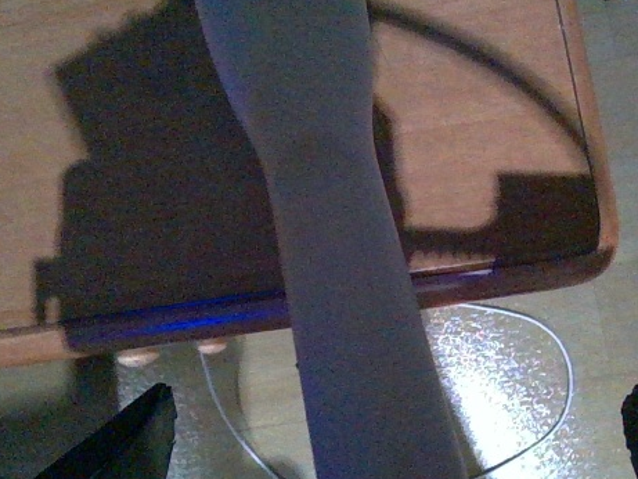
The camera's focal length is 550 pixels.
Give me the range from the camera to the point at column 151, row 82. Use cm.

19.4 cm

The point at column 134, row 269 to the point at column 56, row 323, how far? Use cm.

3.2 cm

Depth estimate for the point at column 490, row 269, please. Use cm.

16.4 cm

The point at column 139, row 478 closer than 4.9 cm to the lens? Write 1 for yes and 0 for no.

0

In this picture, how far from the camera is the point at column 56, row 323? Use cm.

18.4 cm

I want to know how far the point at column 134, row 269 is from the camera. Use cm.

18.3 cm

